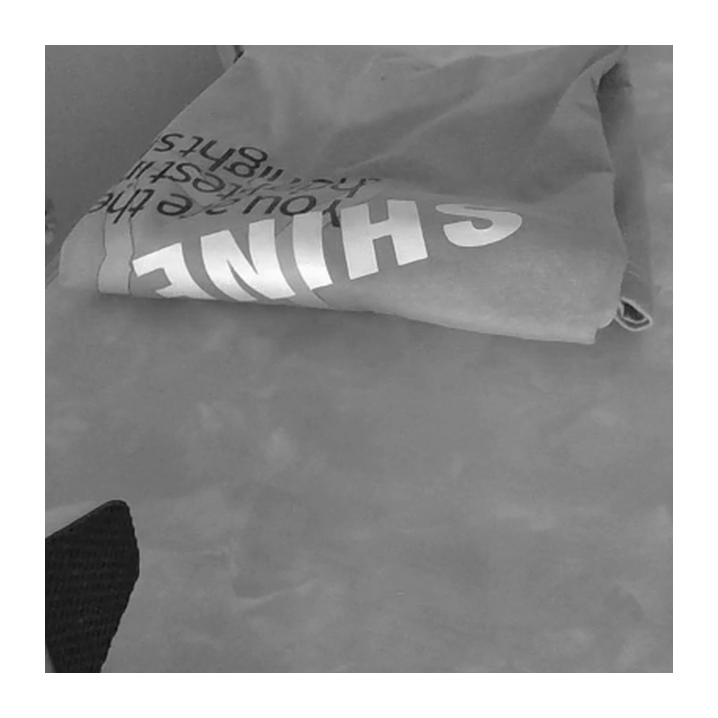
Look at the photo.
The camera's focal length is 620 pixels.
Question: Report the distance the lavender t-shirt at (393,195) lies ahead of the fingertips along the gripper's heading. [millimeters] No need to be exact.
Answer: 146 millimeters.

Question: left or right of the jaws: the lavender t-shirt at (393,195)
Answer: Left.

